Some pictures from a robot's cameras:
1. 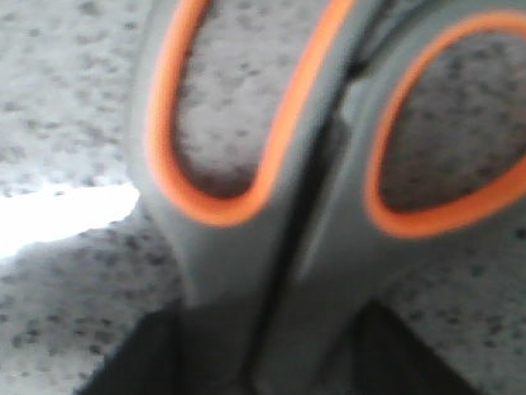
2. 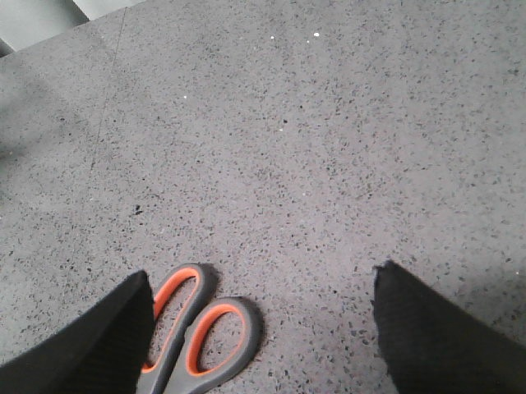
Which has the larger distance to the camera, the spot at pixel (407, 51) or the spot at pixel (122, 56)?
That would be the spot at pixel (122, 56).
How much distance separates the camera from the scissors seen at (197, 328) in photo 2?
23.7 cm, roughly.
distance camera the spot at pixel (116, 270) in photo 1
The depth is 11.2 cm.
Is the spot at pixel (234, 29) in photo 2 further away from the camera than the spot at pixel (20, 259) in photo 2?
Yes
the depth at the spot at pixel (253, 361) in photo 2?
22.6 cm or so.
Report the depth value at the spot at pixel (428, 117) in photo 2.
26.9 cm, roughly.
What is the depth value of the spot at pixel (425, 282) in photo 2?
21.6 cm from the camera.
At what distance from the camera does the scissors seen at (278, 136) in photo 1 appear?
Depth: 9.7 cm.
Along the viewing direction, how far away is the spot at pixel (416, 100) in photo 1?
The camera is 10.5 cm from the spot at pixel (416, 100) in photo 1.
